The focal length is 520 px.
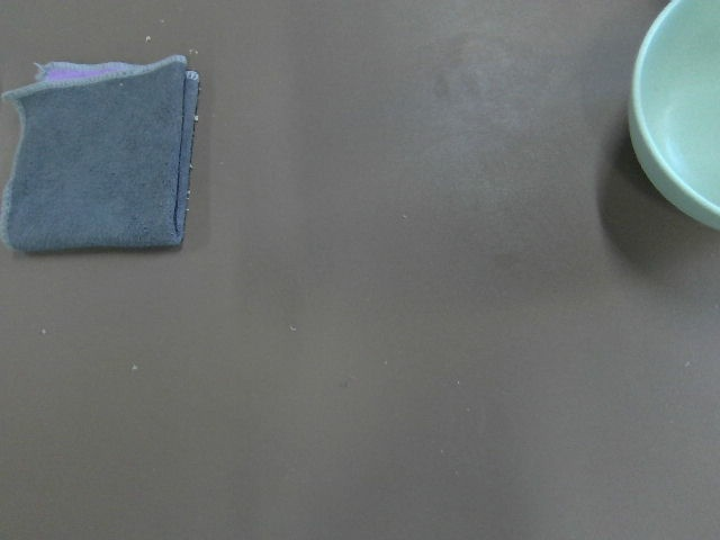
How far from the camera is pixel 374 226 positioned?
0.307 meters

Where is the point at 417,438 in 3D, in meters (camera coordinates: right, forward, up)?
(0.031, 0.281, -0.092)

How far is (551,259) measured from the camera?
0.286 metres

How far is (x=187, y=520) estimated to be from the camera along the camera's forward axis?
295 millimetres

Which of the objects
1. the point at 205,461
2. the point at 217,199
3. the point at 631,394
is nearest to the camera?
the point at 631,394

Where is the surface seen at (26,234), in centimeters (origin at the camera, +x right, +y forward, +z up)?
(-21.6, 33.5, 2.2)

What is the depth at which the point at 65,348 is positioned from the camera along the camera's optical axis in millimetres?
329

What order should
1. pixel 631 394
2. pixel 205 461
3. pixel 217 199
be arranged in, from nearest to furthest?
pixel 631 394, pixel 205 461, pixel 217 199

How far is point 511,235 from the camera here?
0.958 feet

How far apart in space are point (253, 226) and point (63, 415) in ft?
0.544

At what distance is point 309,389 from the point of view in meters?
0.297

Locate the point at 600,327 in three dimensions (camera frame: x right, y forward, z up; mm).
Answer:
(126, 275, -32)

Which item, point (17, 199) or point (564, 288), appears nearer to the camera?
point (564, 288)

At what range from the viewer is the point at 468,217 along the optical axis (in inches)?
11.74

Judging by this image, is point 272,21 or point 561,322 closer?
point 561,322

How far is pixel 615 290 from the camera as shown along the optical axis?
0.277 metres

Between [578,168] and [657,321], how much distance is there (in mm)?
92

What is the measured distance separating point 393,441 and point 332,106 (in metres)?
0.204

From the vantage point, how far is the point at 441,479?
275mm

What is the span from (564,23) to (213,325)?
277mm

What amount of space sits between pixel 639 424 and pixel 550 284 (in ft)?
0.271

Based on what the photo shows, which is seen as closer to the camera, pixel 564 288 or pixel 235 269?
pixel 564 288

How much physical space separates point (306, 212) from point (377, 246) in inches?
1.95
